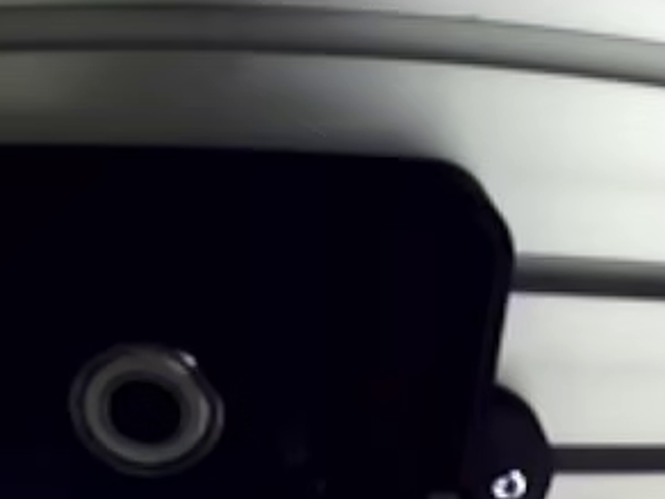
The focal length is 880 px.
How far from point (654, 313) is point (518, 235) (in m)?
0.041

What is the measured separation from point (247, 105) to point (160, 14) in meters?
0.026

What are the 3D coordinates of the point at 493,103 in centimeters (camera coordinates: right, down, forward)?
(3.3, -3.0, 17.8)

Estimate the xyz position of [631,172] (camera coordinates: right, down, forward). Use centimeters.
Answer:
(6.6, -1.8, 18.5)

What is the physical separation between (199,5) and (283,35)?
0.018 metres

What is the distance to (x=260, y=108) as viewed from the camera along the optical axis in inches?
6.96

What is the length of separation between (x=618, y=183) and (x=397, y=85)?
54mm

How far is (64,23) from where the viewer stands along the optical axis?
173 millimetres

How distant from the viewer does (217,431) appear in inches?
7.46

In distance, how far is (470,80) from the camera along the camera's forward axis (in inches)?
6.94

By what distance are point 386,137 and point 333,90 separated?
15 mm

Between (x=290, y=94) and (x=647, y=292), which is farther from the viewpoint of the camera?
(x=647, y=292)

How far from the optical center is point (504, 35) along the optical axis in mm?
179

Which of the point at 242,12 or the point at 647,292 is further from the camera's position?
the point at 647,292

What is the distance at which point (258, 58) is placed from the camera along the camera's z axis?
0.568ft

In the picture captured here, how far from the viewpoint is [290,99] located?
0.177 metres

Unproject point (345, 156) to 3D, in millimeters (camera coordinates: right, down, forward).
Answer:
(3, -19, 179)

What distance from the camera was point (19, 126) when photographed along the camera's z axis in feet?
0.574

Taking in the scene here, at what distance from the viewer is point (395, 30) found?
17.8cm

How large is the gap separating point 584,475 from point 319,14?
0.433ft
